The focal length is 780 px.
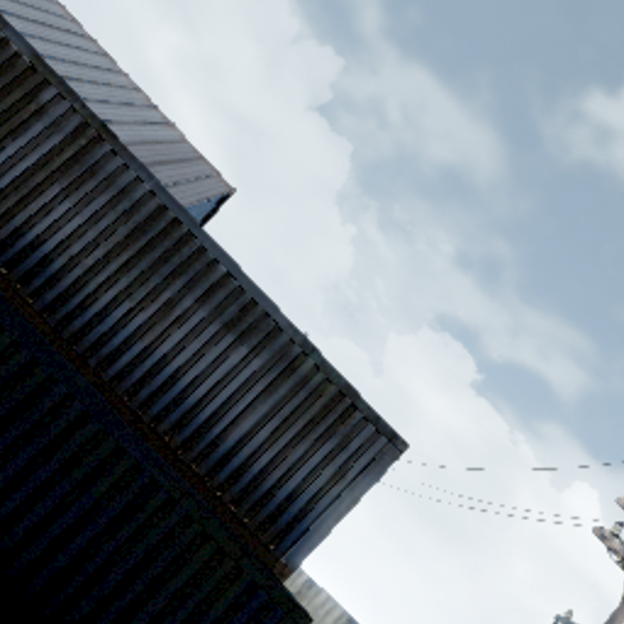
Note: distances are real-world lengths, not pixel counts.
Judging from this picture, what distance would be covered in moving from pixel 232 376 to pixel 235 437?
0.97 metres

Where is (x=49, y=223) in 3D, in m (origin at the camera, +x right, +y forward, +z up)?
(-4.10, 12.03, 1.40)

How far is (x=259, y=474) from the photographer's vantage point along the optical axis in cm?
1244

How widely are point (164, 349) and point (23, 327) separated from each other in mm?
3139

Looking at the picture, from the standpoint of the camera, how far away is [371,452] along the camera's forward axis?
1290 cm

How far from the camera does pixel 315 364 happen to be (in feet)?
42.0

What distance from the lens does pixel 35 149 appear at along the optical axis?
12087mm

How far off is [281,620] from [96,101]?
115 feet

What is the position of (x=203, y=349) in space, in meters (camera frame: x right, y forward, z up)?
(-1.76, 12.42, -0.59)

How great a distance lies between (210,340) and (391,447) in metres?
3.46

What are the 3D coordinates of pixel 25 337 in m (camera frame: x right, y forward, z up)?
(-3.49, 9.37, -0.30)

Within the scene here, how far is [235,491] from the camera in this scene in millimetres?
12302

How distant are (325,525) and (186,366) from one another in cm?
337

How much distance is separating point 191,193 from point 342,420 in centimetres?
3051

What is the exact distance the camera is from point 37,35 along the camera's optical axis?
39697 millimetres

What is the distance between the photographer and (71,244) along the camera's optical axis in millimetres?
12079

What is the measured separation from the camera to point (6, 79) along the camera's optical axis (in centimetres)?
1209

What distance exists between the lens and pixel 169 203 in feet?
41.0

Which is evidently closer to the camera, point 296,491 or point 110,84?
point 296,491
